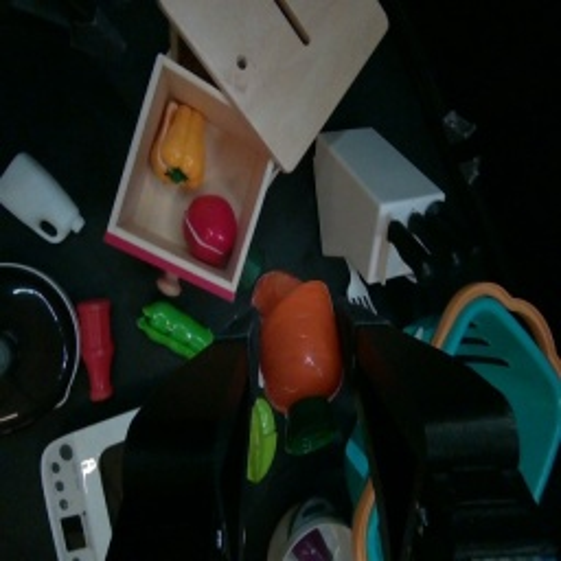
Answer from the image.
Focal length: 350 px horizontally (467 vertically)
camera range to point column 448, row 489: 3 inches
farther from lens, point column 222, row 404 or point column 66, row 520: point column 66, row 520
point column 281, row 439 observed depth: 17 inches
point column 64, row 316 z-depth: 13 inches
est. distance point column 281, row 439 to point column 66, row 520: 9 inches
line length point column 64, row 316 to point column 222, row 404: 13 inches
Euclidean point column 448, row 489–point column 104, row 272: 15 inches
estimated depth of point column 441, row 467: 3 inches
